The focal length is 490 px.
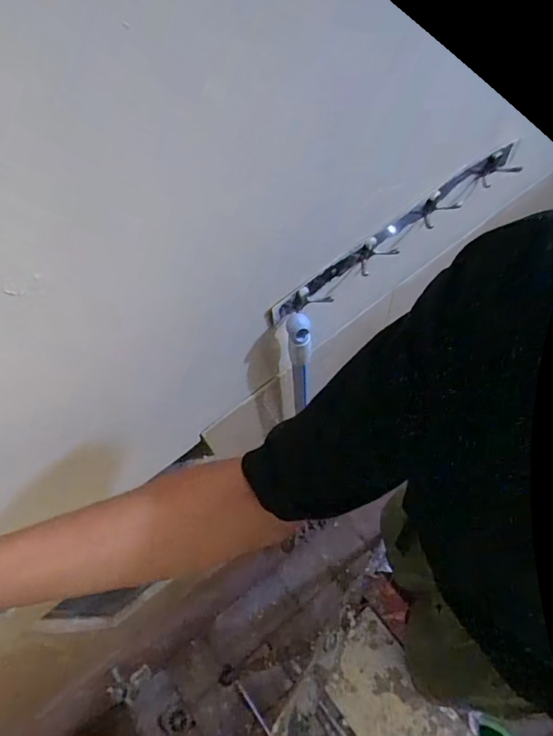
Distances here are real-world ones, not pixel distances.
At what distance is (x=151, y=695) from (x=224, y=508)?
1.820 meters

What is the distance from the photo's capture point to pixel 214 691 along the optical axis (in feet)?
6.088

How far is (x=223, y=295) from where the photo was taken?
1.581ft

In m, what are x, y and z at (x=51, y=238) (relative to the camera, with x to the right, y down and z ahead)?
(-0.172, -0.099, 0.376)

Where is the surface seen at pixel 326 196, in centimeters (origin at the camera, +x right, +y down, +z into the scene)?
(4.4, -15.2, 43.6)

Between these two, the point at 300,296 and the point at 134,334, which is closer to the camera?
the point at 134,334

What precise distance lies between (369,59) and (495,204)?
1.664 ft

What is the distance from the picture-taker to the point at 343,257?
21.33 inches

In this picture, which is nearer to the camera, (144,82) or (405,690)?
(144,82)

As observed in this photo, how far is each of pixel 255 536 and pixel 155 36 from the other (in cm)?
33.9

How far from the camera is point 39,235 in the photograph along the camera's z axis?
0.371m

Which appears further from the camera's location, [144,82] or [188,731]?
[188,731]

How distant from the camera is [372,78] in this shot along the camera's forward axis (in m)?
0.352

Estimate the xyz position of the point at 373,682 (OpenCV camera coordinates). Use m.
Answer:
(0.169, 0.549, 0.857)

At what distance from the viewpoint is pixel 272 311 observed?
0.520m

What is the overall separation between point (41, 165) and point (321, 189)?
21.9 cm

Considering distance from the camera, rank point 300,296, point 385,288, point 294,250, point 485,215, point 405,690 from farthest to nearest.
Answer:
point 405,690 → point 485,215 → point 385,288 → point 300,296 → point 294,250

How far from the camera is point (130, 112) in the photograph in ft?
0.914

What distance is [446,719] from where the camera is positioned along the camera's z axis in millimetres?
823

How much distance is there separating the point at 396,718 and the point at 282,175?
894mm

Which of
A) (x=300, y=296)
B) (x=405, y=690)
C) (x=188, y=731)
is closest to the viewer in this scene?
(x=300, y=296)

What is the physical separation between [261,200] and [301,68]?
135mm

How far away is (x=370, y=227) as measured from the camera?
532 millimetres
